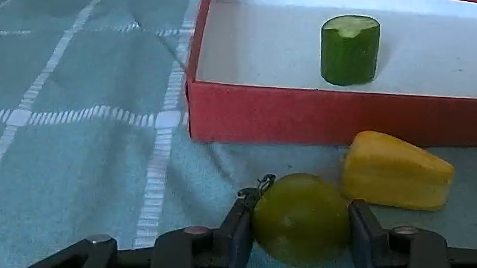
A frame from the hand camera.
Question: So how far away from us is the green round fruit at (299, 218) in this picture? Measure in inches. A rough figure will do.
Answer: approx. 5 in

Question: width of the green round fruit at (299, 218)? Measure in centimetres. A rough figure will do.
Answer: approx. 3 cm

